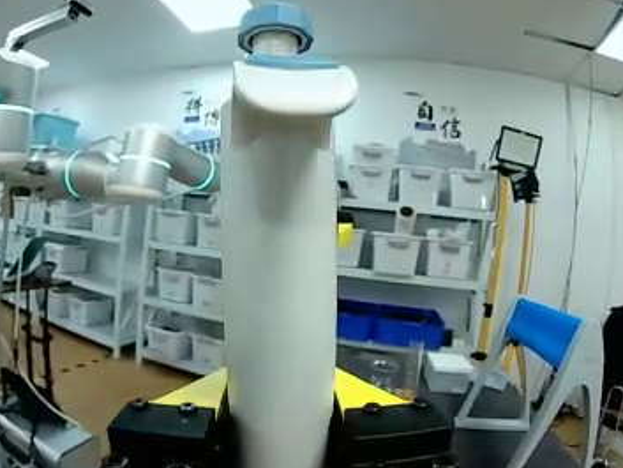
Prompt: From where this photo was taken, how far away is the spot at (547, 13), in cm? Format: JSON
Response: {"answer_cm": 169}

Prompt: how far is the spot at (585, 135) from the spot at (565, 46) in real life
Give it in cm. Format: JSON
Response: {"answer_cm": 79}

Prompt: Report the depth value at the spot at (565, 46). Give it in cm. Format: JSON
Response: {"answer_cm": 197}

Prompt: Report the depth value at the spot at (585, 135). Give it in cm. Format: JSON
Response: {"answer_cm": 238}

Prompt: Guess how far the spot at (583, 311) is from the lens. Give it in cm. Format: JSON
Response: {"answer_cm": 230}

